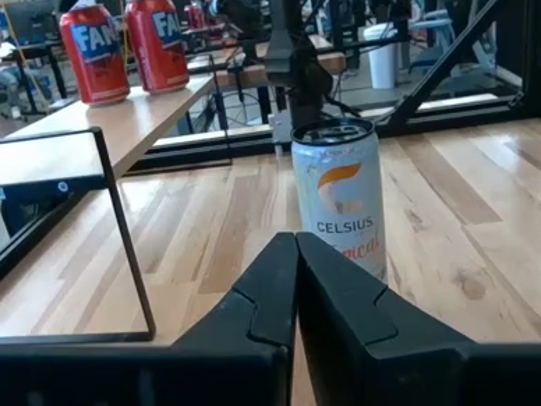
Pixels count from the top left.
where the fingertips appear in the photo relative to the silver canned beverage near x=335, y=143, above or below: below
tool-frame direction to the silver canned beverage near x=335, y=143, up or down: down
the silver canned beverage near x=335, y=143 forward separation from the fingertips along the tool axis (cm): 17.2
